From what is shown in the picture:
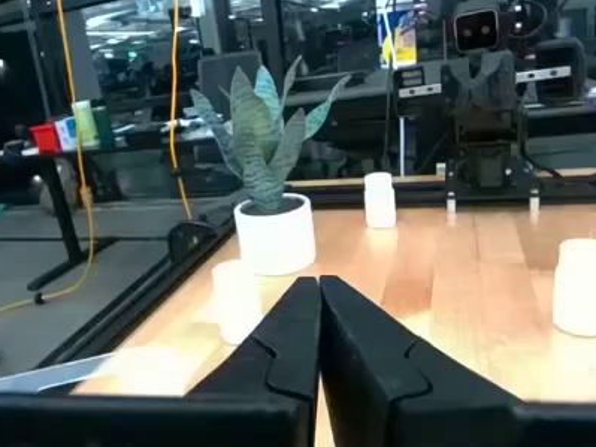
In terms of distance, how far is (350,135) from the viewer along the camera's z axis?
3.434ft

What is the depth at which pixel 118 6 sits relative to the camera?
3272 millimetres

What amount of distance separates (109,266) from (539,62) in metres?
2.573

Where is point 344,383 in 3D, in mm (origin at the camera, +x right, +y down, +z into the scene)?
(7, 26, 80)

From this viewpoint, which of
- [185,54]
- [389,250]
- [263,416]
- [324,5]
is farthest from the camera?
[185,54]

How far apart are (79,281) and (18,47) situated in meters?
2.084

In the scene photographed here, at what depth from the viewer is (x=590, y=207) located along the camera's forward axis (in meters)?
0.656

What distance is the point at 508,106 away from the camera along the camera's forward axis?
525 millimetres

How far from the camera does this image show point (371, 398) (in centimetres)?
6.7

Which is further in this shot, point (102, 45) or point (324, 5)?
point (102, 45)

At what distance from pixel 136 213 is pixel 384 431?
12.227ft

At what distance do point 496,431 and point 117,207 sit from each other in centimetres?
401.8

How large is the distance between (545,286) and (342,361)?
0.464m

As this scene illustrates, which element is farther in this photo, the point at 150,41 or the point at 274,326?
the point at 150,41

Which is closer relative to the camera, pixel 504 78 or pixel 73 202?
pixel 504 78

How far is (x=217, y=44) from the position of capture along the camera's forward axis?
10.370ft

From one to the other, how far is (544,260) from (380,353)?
1.720ft

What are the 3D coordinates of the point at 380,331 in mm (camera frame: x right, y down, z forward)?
(13, 17, 77)

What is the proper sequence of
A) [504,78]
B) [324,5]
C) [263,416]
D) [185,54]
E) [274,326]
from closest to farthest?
[263,416] < [274,326] < [504,78] < [324,5] < [185,54]

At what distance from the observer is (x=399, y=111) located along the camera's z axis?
590 mm

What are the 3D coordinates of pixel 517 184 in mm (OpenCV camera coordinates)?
(301, -54, 692)

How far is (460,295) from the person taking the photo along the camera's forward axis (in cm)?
48.3

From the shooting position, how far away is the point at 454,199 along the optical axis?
70.6 centimetres
